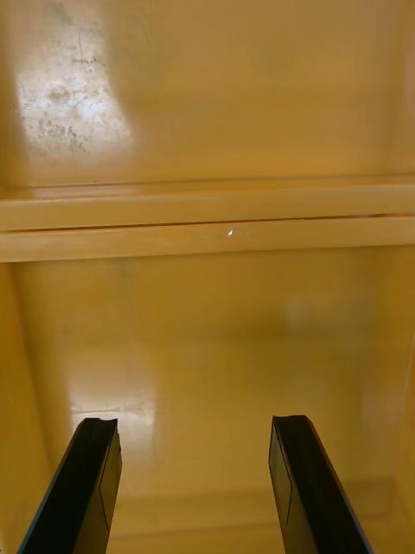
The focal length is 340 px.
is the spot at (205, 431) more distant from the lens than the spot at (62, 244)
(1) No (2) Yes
2
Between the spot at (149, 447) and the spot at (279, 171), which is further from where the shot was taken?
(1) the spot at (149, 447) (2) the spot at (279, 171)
1
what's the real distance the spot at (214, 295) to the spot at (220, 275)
16mm.
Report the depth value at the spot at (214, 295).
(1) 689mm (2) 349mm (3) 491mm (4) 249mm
4
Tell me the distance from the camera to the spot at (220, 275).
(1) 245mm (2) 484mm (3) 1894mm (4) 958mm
1
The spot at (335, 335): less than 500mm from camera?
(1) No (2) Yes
2
